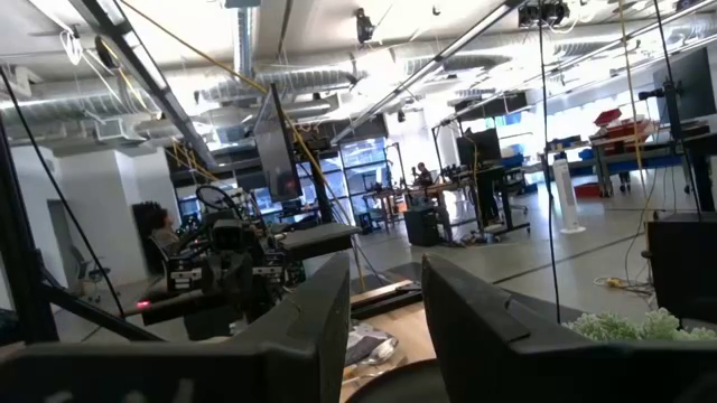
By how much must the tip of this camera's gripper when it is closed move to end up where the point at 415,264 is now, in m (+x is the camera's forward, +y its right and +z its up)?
(4.195, 0.693, -0.697)

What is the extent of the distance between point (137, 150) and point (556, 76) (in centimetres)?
634.8

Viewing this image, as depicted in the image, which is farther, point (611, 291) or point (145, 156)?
point (145, 156)

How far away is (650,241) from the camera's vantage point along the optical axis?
210.0 cm

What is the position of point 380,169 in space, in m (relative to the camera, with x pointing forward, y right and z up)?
(5.783, 0.391, 0.556)

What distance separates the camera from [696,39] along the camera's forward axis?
191.57 inches

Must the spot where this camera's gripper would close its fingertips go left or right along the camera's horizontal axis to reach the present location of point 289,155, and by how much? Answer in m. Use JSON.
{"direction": "left", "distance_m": 0.231}

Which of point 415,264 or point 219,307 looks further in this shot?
point 415,264

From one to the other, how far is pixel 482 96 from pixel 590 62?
63.22 inches

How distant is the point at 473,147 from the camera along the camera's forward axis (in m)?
4.625

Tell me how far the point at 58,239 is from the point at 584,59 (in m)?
7.946

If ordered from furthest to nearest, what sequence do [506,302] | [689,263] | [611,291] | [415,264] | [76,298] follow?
[415,264] > [611,291] > [689,263] > [76,298] > [506,302]

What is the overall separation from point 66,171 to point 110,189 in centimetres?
59.8

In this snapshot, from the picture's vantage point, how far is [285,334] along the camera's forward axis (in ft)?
0.196

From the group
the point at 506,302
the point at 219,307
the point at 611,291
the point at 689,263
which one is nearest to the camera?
the point at 506,302

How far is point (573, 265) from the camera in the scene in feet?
10.803

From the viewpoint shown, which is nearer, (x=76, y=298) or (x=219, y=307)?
(x=76, y=298)

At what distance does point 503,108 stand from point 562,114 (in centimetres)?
83.2

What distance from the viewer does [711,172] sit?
285.1 cm

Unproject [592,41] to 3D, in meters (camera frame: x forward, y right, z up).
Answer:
(5.268, 3.476, 2.392)

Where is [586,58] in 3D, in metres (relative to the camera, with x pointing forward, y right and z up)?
(5.287, 3.404, 2.151)

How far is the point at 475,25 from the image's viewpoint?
4216 millimetres

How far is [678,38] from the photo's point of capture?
15.973 ft

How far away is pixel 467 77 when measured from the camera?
569.9 centimetres

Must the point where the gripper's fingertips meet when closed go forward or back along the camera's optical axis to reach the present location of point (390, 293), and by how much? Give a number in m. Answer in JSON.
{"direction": "forward", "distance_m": 0.773}

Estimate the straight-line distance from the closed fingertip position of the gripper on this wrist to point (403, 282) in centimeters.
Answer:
87.2

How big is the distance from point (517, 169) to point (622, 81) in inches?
80.85
